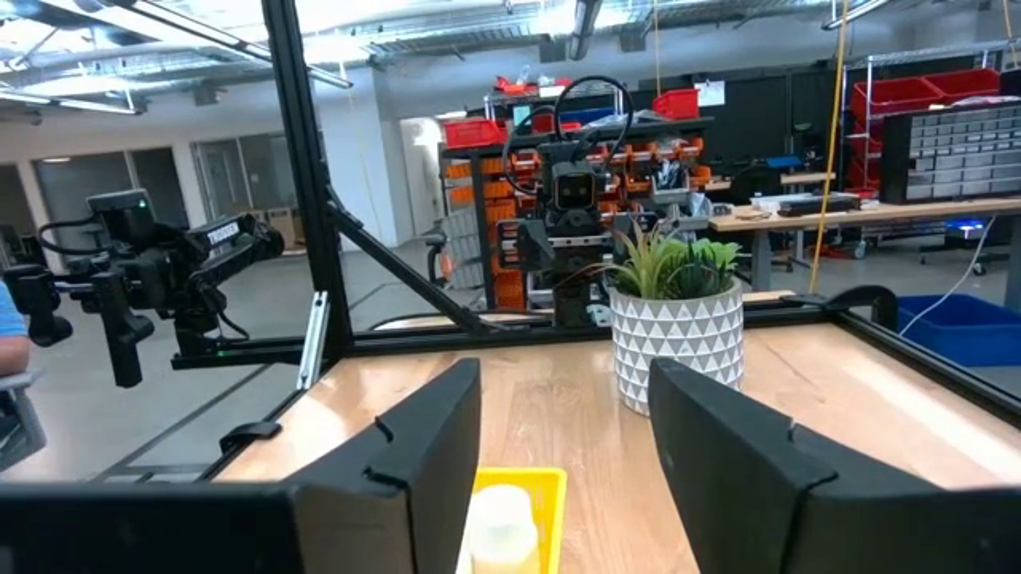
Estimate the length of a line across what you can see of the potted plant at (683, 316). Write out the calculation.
True size: about 12.3 cm
Edges: (612, 325), (742, 309)
Size in the image = sqrt((742 - 612)^2 + (325 - 309)^2) = 131 px
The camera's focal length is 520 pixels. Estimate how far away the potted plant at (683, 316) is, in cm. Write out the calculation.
Distance from the camera = focal length * true size / size in the image = 520 * 12.3 / 131 = 48.8 cm
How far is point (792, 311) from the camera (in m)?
0.724
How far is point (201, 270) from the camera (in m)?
0.773
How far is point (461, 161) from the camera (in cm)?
272.0
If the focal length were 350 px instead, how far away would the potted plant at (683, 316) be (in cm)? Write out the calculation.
Distance from the camera = focal length * true size / size in the image = 350 * 12.3 / 131 = 32.9 cm
